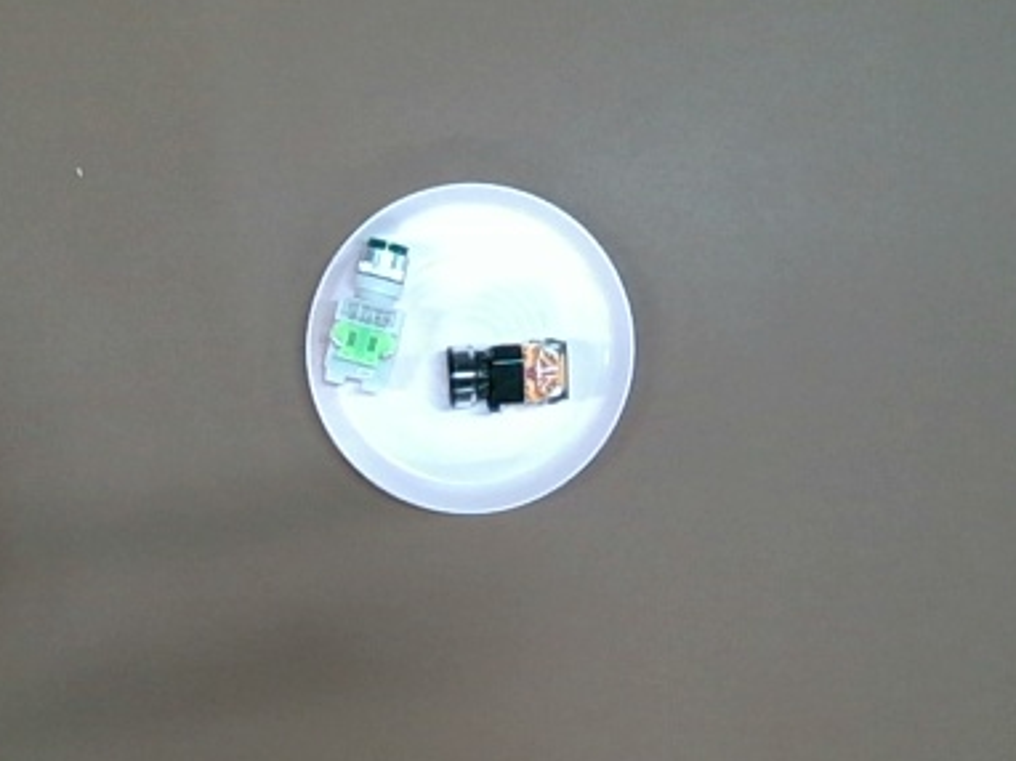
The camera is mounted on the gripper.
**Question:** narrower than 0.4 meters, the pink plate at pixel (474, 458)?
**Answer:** Yes

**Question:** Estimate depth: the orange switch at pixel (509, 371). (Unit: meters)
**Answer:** 0.575 meters

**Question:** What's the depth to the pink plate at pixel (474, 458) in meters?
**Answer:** 0.603 meters

